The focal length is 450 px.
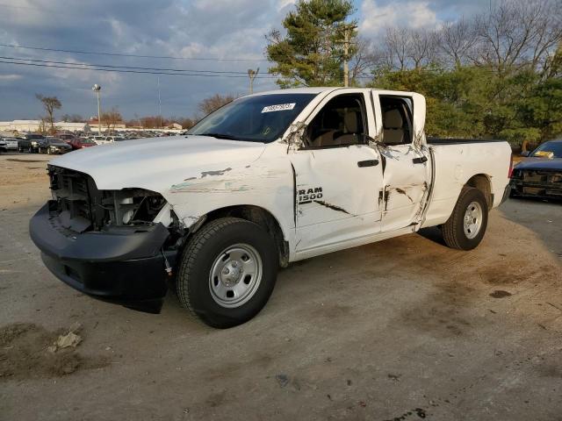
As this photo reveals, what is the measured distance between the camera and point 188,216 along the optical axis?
10.6 feet

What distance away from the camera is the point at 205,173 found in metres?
3.29

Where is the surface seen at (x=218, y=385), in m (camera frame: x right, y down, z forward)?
(-0.40, 1.12, 2.88)

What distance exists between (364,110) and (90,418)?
3.51m

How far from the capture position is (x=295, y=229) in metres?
3.89

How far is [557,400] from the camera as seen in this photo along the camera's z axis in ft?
8.83

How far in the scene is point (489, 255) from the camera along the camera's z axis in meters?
5.75

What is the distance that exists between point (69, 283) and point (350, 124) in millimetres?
2944

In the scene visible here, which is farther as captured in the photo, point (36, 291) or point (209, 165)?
point (36, 291)

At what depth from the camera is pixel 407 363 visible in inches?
123

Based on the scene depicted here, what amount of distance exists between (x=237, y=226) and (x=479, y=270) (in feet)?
10.4

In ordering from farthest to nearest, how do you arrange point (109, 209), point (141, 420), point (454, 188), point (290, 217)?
point (454, 188)
point (290, 217)
point (109, 209)
point (141, 420)

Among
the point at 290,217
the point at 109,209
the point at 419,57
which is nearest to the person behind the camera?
the point at 109,209

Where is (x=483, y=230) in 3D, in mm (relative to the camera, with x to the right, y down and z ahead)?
(2713, 265, 6043)

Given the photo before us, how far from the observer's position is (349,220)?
4293mm

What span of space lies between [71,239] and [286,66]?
31.0 m

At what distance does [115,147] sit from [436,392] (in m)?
3.03

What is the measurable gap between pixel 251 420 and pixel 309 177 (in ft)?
6.67

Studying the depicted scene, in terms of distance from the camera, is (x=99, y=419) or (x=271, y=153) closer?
(x=99, y=419)

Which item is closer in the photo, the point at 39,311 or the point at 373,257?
the point at 39,311

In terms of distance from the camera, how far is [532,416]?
255cm

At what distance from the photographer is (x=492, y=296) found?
436 centimetres

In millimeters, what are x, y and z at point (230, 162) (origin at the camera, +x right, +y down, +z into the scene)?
(-384, -364, 3428)
